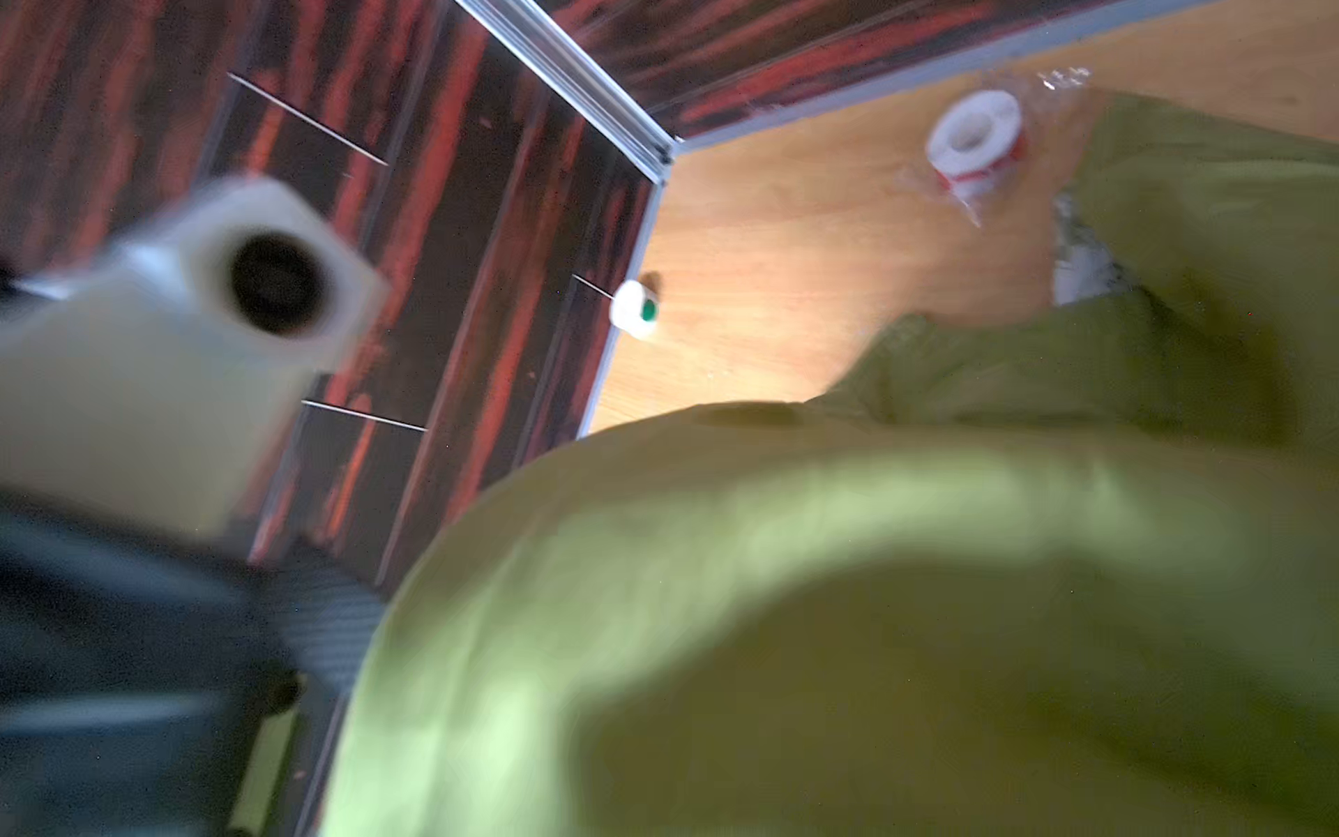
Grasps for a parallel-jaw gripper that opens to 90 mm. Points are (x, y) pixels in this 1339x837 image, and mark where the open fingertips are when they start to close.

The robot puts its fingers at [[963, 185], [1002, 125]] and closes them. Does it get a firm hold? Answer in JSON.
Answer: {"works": false, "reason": "too_narrow"}

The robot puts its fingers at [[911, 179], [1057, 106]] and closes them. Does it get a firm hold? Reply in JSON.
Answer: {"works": true}

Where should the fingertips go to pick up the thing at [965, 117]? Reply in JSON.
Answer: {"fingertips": [[923, 185], [1045, 119]]}

